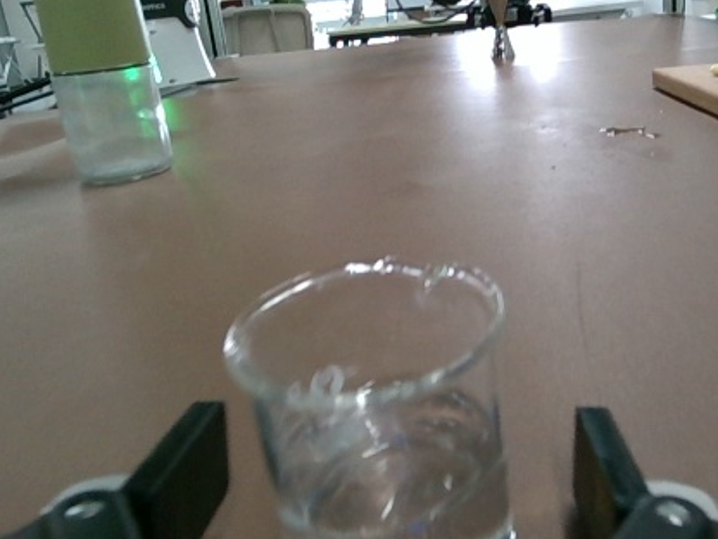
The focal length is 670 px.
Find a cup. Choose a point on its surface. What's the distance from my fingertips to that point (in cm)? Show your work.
Where the fingertips would meet: at (407, 426), depth ≈ 16.4 cm
Cup: at (361, 360), depth ≈ 20.9 cm
Forward = object depth - fingertip depth = 20.9 - 16.4 = 4.5 cm
Right of the fingertips ≈ -1.7 cm
Down from the fingertips ≈ -0.4 cm
Straight-line distance = √(forward² + right² + down²) = √(4.5² + (-1.7)² + (-0.4)²) = 4.8 cm
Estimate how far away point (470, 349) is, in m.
0.196
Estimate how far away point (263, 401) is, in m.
0.169
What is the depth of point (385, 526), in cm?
13.5
